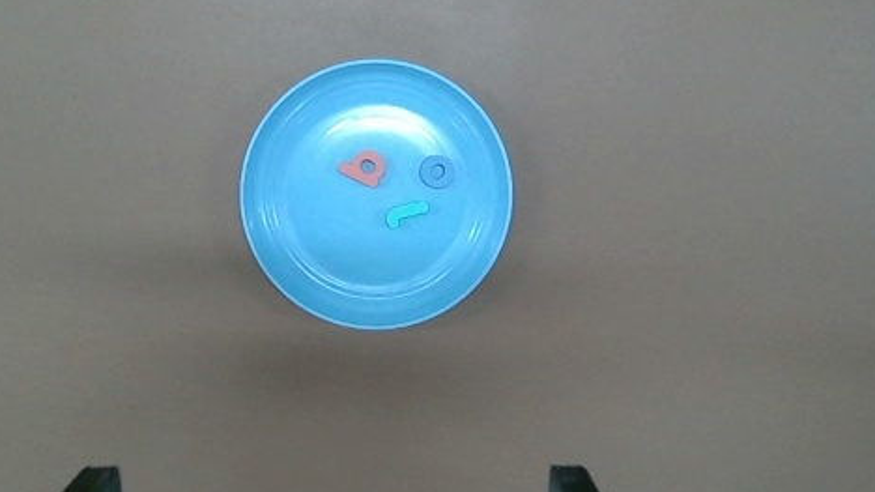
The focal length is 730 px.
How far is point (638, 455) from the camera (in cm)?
57.6
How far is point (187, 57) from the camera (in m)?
0.536
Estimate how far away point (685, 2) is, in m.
0.536
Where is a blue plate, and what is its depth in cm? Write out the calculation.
Location: (322, 262)
Edge pixels: (240, 195), (513, 195)
Apparent size = 513 - 240 = 273 px
Physical size ≈ 19.8 cm
Depth = focal length · physical size / apparent size = 730 · 19.8 / 273 = 52.9 cm
